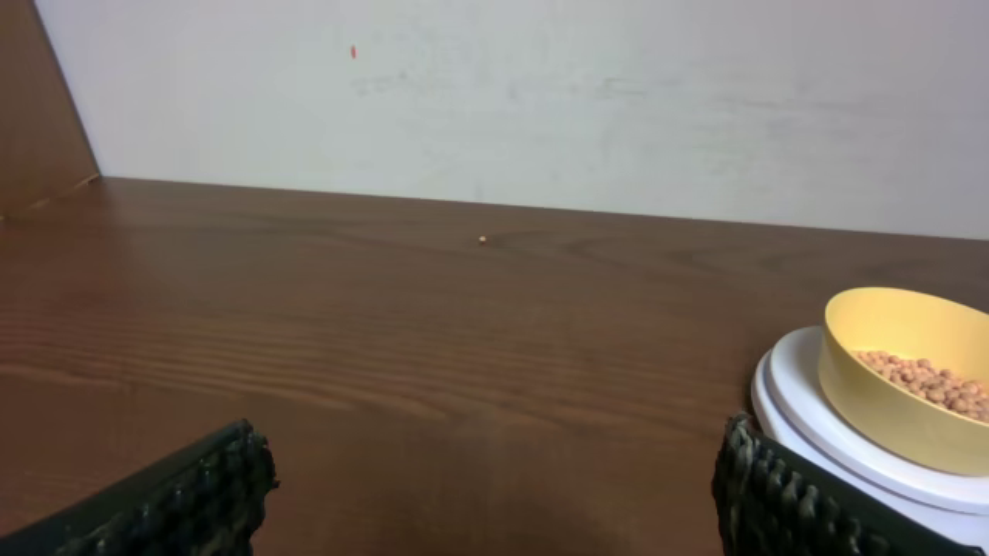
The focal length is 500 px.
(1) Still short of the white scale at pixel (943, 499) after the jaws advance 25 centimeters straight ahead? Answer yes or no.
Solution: No.
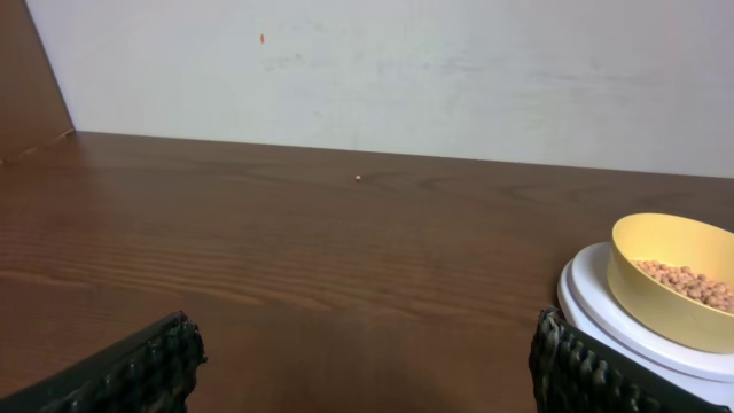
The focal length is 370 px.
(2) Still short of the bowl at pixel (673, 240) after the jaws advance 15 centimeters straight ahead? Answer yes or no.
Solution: Yes.
